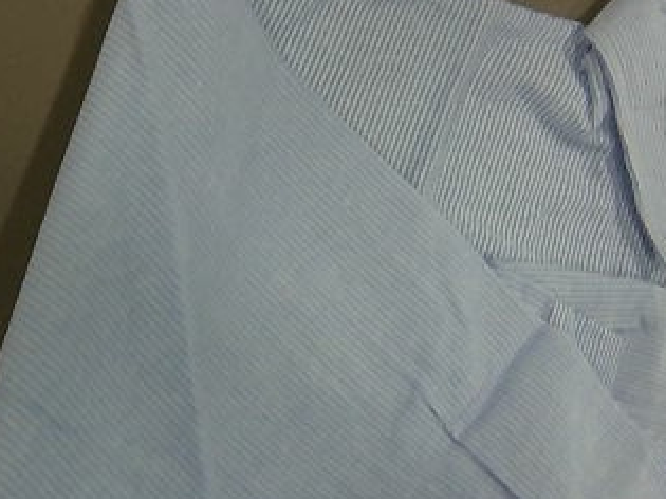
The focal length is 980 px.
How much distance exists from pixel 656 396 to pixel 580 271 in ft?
0.206

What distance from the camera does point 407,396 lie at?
0.363 metres

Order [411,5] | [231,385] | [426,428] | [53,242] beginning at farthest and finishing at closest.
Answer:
[411,5] → [426,428] → [231,385] → [53,242]

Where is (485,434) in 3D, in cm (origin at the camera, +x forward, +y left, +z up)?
(37.8, -5.6, -6.9)

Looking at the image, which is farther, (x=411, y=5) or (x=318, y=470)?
(x=411, y=5)

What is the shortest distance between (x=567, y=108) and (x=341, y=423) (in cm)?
16.9

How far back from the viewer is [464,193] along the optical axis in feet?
1.296

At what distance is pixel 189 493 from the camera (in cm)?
32.1

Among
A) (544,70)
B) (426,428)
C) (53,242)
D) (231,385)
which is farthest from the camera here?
(544,70)

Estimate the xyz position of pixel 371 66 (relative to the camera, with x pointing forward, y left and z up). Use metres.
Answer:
(0.383, -0.014, 0.071)

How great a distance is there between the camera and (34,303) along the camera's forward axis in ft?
1.006

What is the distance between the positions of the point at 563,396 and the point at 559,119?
113 millimetres

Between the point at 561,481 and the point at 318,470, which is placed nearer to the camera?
the point at 318,470

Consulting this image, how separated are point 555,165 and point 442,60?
0.217 feet

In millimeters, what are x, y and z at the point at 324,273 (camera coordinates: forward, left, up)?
(355, 3, -9)

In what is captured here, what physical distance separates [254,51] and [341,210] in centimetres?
6.6

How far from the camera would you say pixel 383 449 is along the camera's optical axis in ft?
1.169

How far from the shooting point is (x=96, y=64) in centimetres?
32.6

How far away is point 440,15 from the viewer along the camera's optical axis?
1.303ft

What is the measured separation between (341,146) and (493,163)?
71 mm

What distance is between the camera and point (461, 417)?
14.67 inches

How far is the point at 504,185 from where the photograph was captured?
405 millimetres

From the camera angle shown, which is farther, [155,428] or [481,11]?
[481,11]
